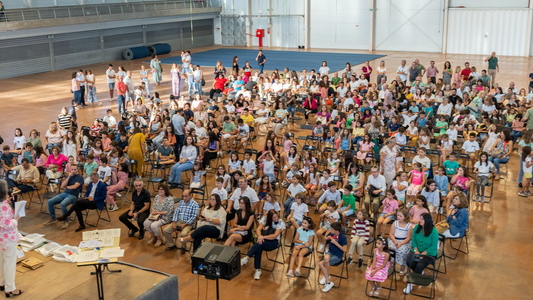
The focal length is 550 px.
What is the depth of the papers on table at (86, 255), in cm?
643.8
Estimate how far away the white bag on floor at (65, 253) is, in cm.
796.1
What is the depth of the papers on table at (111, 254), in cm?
642.6
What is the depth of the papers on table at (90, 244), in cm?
664.1
